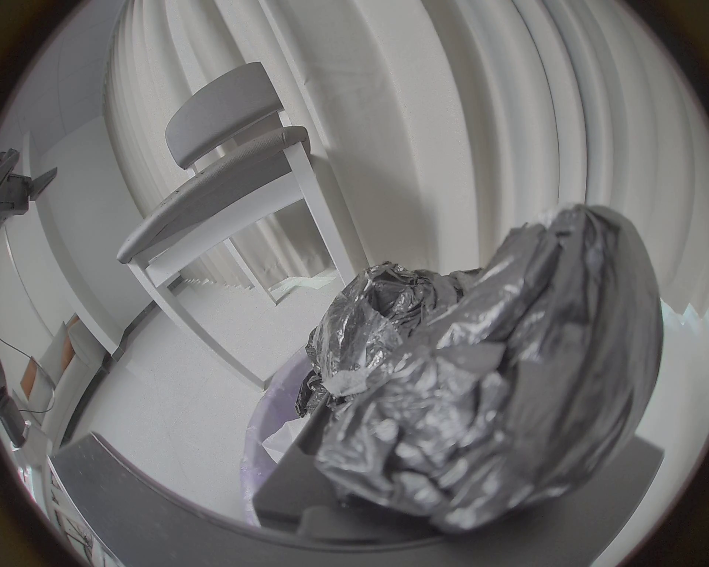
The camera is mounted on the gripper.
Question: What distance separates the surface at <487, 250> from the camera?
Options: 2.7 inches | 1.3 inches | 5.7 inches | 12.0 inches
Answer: 12.0 inches

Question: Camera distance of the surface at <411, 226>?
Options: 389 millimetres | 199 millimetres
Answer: 389 millimetres

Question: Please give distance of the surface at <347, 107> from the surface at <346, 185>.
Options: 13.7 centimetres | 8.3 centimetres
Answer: 13.7 centimetres

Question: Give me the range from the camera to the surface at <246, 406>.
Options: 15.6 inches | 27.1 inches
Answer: 15.6 inches

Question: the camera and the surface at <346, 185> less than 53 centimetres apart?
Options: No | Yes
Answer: Yes

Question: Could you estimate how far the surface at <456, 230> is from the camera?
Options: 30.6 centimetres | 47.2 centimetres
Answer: 30.6 centimetres

